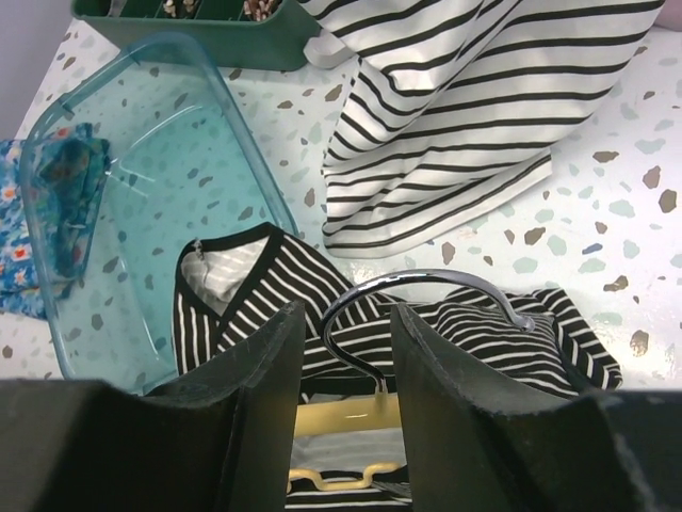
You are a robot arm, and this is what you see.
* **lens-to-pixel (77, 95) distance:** 46.6 centimeters
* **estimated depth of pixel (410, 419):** 9.9 centimeters
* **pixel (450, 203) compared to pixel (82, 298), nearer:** Pixel (450, 203)
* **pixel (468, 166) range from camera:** 34.5 centimeters
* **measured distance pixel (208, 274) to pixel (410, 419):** 26.3 centimeters
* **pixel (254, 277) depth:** 30.6 centimeters
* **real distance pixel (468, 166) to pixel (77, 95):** 43.6 centimeters
